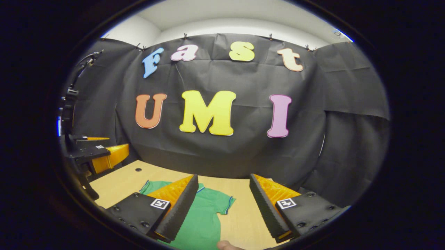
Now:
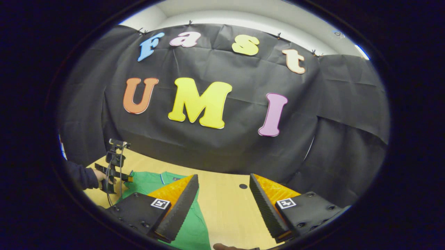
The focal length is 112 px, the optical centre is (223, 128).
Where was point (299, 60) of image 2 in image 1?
[295, 58]
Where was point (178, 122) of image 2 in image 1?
[189, 133]
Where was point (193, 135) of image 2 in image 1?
[205, 144]
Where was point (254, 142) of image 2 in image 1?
[265, 145]
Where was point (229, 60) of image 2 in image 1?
[229, 69]
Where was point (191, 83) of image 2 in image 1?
[197, 95]
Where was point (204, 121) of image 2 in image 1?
[214, 130]
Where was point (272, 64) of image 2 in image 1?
[270, 66]
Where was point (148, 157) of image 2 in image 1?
[164, 168]
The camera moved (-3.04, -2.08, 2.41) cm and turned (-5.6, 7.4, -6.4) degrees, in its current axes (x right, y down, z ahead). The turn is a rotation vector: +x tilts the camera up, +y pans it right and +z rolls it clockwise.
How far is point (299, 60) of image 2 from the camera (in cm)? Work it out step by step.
Match in image 1: (295, 58)
Lens distortion: too large to triangulate
Estimated depth ≈ 60.0 cm
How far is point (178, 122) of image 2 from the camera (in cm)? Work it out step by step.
Match in image 1: (189, 133)
Lens distortion: small
With the camera's turn undone = (189, 133) rotated by (5.6, -7.4, 6.4) degrees = (173, 117)
Disparity in x = 173 − 178 = -5 px, too small to triangulate
Estimated depth ≈ 65.4 cm
